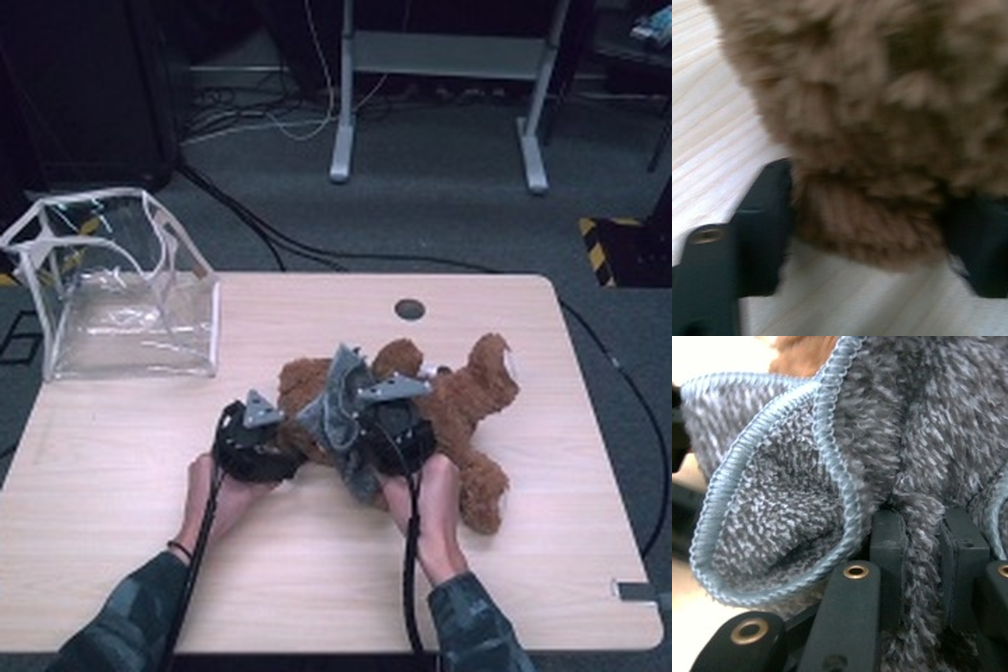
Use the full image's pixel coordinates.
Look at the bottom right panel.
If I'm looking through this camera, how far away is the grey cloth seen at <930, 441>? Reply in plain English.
Relative to the camera, the grey cloth seen at <930, 441> sits at a depth of 102 millimeters.
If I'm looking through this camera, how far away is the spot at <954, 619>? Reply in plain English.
Relative to the camera, the spot at <954, 619> sits at a depth of 80 millimeters.
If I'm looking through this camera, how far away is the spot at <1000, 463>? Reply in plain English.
Relative to the camera, the spot at <1000, 463> sits at a depth of 106 millimeters.
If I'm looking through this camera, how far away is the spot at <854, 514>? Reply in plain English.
Relative to the camera, the spot at <854, 514> sits at a depth of 93 millimeters.
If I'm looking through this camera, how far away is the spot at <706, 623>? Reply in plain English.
Relative to the camera, the spot at <706, 623> sits at a depth of 186 millimeters.
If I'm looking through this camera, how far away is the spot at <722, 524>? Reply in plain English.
Relative to the camera, the spot at <722, 524> sits at a depth of 100 millimeters.
